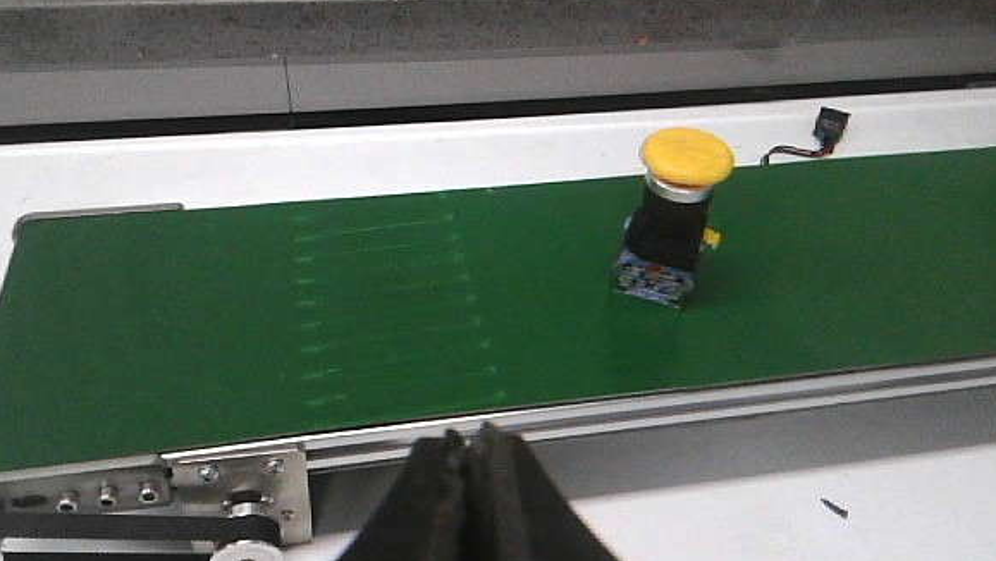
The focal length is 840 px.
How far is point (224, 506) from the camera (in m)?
0.333
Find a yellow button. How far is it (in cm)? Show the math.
Position in the image: (682, 155)
Edge pixels: (642, 157), (733, 157)
Span in the image = 733 - 642 = 91 px
Real span ~ 3.7 cm
Depth = focal length * real span / span in the image = 840 * 3.7 / 91 = 34.2 cm
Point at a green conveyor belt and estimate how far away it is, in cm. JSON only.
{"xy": [153, 331], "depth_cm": 36.0}
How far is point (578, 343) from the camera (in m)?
0.366
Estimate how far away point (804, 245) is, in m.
0.421
